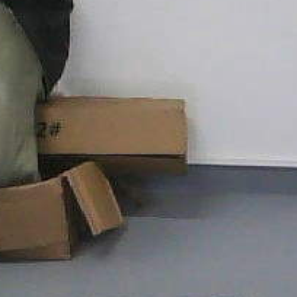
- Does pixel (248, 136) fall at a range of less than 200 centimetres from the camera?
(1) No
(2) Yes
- 1
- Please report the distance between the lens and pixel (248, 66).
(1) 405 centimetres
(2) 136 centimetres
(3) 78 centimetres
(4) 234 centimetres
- 4
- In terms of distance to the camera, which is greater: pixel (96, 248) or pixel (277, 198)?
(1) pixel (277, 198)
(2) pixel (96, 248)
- 1
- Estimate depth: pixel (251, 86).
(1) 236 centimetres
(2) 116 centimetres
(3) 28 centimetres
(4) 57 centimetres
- 1
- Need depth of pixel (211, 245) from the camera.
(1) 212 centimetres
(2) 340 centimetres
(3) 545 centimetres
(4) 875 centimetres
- 1
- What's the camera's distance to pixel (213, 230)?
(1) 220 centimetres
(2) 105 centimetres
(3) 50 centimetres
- 1
